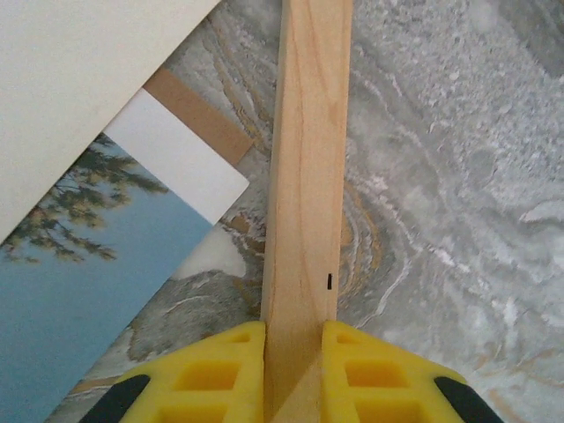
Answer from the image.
The brown board located at [198, 115] appears at a camera distance of four inches.
The spot at [290, 211] appears at a camera distance of four inches.
Given the spot at [77, 365] and the spot at [348, 243], the farther one from the lens is the spot at [348, 243].
Seen from the camera, the spot at [284, 81] lies at a depth of four inches.
From where the picture was taken, the spot at [460, 22] is about five inches away.
In camera coordinates, the spot at [535, 339] has a depth of five inches.
The camera sees the spot at [93, 375] at a depth of four inches.
